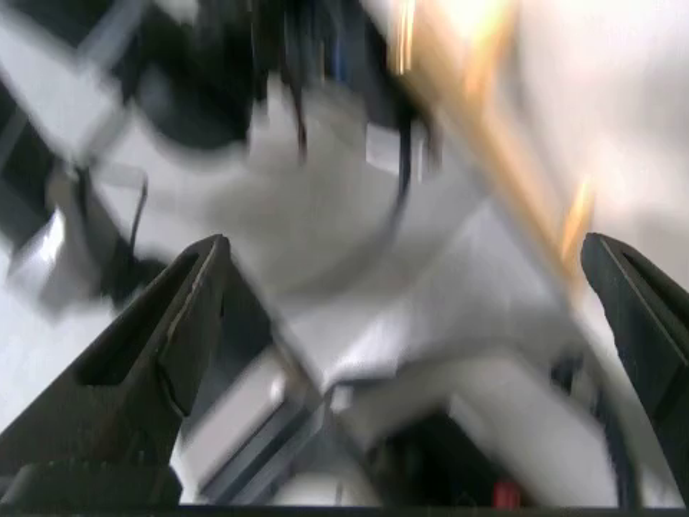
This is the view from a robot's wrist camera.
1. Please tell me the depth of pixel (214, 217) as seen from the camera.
approx. 67.7 centimeters
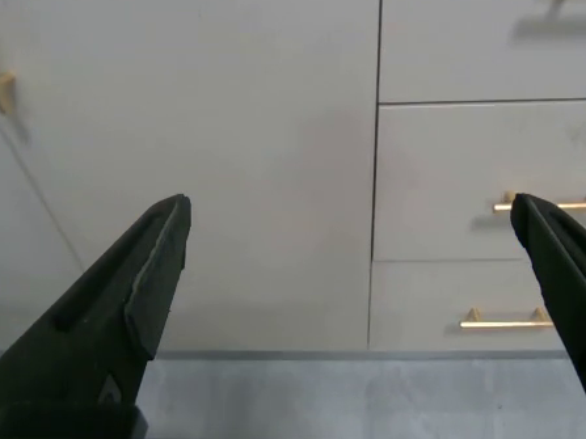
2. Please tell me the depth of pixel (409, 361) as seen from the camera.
approx. 72.9 centimeters
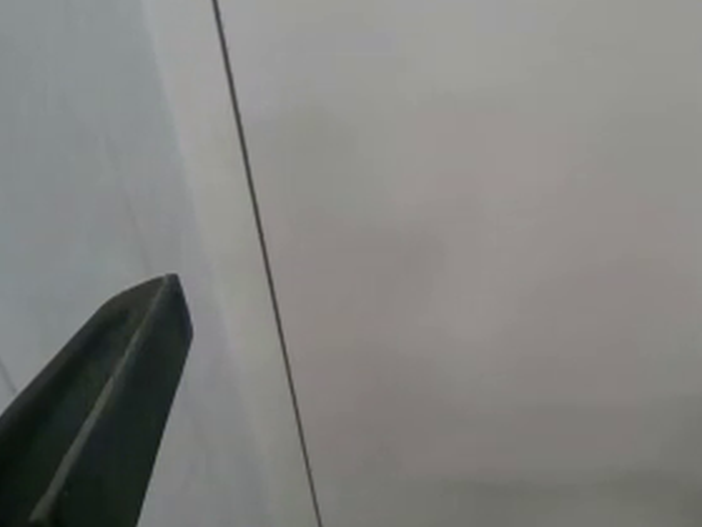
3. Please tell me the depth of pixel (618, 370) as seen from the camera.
approx. 51.2 centimeters
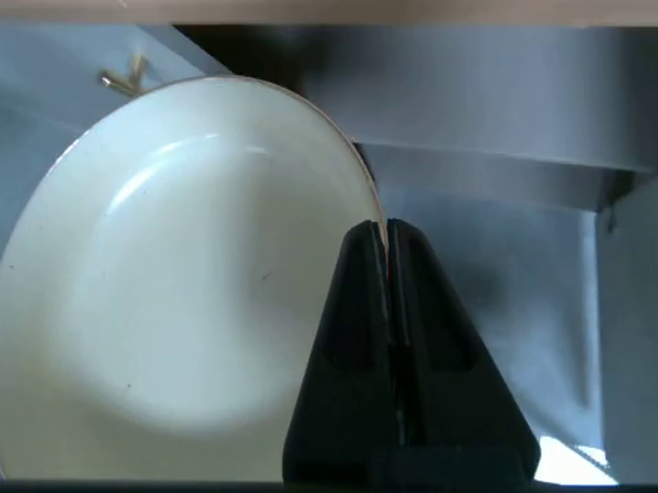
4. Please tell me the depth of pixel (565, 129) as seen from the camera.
approx. 48.5 centimeters
